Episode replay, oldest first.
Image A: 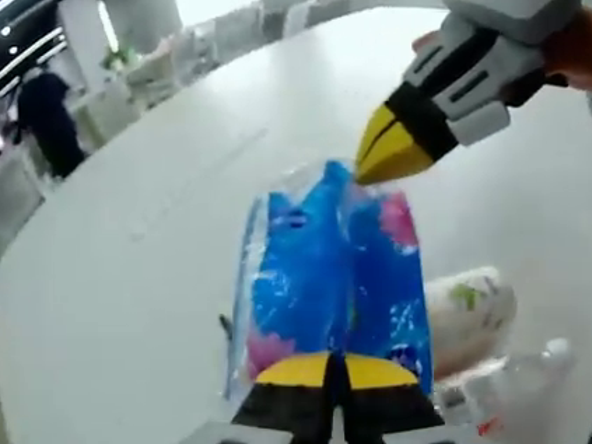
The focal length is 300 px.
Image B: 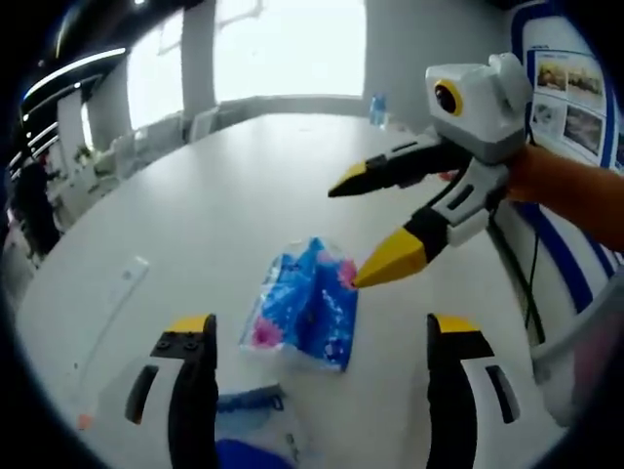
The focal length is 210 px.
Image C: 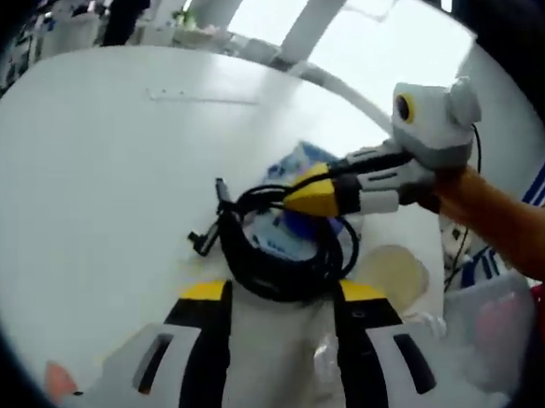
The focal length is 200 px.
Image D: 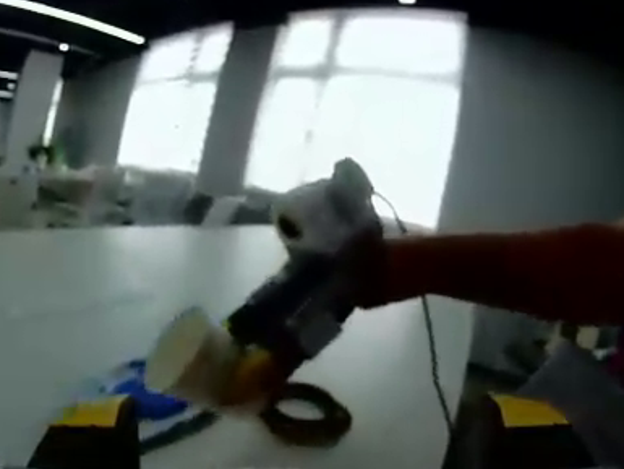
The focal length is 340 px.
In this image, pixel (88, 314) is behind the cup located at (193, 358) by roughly 10.6 inches.
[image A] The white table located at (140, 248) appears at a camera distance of 15.1 inches.
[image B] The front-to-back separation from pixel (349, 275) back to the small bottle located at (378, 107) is 35.7 inches.
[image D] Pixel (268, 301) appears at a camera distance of 11.4 inches.
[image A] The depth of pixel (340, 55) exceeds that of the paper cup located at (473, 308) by 24.4 inches.
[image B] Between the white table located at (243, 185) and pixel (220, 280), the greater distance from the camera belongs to the white table located at (243, 185).
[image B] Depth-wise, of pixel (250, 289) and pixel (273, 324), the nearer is pixel (273, 324).
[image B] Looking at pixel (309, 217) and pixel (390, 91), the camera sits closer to pixel (309, 217).
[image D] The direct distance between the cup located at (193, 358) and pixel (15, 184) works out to 125.0 inches.
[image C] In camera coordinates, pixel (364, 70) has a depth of 74.8 inches.
